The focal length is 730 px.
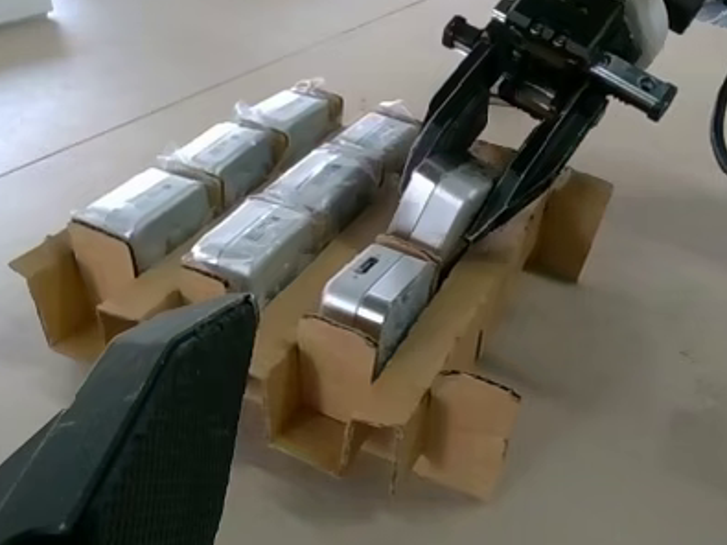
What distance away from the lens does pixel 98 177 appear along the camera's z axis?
13.52 inches

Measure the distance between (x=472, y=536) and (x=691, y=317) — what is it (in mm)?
156

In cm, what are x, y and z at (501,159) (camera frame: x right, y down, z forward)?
(5.7, -4.7, 29.9)

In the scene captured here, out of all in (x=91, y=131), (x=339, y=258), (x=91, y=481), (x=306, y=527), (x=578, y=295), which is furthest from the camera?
(x=91, y=131)

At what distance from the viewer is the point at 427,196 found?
0.251 metres

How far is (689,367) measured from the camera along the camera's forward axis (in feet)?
0.906

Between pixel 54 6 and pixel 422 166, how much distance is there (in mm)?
378

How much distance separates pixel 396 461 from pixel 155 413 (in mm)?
144

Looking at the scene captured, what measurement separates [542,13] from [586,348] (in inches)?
5.00

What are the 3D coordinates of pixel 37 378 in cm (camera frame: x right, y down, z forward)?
(-10.2, 3.4, 24.0)

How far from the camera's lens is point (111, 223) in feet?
0.799

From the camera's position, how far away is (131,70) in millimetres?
446

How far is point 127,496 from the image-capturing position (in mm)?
66

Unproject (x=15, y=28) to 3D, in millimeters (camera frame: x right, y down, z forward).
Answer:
(-219, -154, 477)

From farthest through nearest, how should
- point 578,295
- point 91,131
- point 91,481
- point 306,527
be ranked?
point 91,131 → point 578,295 → point 306,527 → point 91,481

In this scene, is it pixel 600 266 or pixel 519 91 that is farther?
pixel 600 266

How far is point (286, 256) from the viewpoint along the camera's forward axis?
0.797 ft

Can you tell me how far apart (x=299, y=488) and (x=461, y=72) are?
15.5 cm

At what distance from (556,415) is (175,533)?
0.642 ft

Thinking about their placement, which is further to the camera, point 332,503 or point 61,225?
point 61,225

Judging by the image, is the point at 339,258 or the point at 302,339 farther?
the point at 339,258

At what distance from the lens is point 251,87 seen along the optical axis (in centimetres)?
44.5

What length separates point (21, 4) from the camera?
476mm
